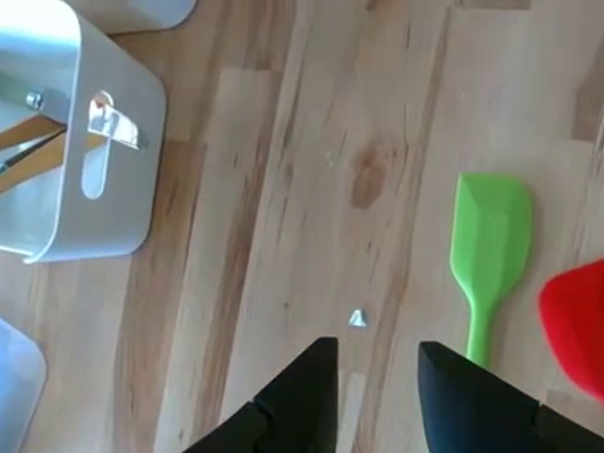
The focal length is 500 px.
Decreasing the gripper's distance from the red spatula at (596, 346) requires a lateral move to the right.
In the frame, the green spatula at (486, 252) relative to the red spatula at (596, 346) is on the left.
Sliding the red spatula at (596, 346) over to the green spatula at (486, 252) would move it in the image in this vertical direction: up.
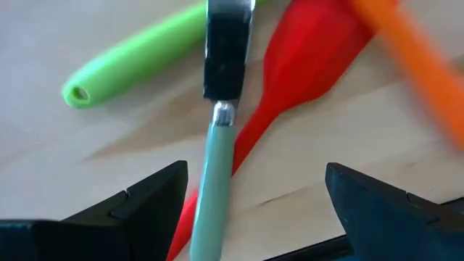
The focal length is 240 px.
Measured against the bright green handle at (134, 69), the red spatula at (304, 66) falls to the right in the image.
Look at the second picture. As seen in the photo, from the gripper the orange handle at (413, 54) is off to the right.
